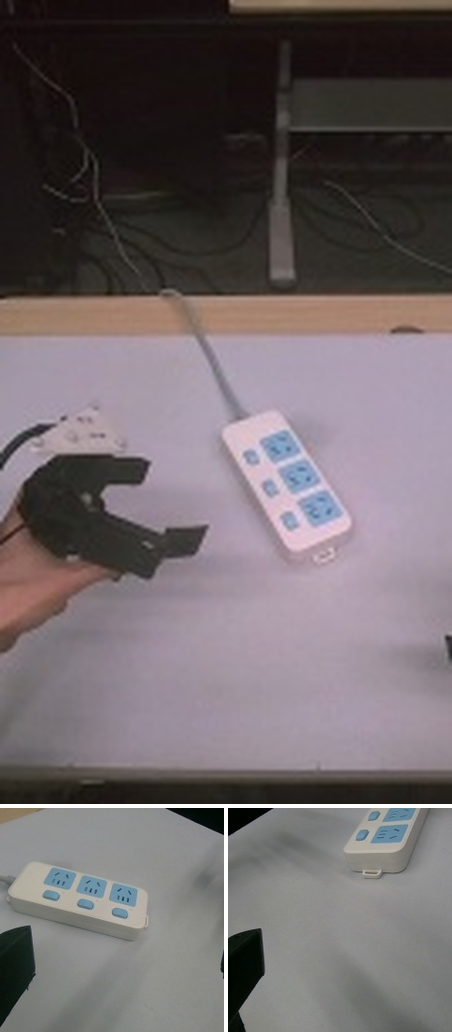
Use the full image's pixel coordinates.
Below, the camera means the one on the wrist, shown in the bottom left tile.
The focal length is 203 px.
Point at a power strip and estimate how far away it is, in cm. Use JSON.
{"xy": [80, 899], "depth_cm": 24.2}
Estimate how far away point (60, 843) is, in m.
0.36
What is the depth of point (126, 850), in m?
0.38
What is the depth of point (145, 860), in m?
0.37
